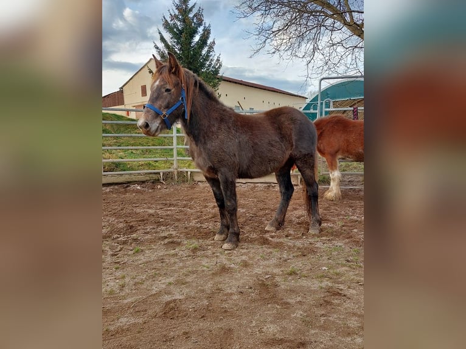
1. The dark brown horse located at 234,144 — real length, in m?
1.78 m, roughly.
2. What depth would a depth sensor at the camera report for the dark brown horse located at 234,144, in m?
About 2.70 m.
